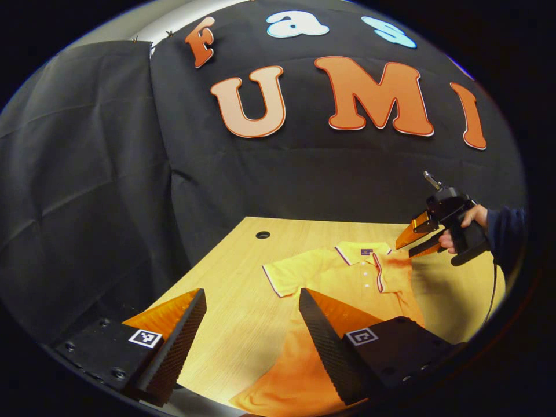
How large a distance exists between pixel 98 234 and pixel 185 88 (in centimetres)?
79.4

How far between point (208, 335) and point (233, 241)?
41.7cm

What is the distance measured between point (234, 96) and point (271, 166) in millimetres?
355

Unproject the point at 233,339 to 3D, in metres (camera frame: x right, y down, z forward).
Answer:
(-0.078, 0.304, 0.280)

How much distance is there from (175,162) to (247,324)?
2.593 feet

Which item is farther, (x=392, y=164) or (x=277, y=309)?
(x=392, y=164)

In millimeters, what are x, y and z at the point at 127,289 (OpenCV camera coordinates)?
(-626, 400, 524)

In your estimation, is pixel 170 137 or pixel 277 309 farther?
pixel 170 137

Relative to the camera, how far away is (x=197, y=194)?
777 mm

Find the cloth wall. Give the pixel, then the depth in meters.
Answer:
(100,191), 0.447 meters

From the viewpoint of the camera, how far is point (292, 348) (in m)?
0.25

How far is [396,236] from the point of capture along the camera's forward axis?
1.832ft

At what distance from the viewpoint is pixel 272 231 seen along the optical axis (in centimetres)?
70.9

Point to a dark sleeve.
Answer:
(505, 237)

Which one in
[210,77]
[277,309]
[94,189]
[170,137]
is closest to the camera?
[277,309]

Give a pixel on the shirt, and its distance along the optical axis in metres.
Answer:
(343, 278), 0.425 metres

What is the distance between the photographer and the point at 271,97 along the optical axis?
55.0 cm

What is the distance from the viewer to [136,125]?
21.66 inches

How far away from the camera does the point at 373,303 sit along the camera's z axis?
32.8cm

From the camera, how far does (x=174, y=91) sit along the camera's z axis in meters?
0.59

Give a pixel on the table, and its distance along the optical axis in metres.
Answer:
(232, 278), 0.471 metres
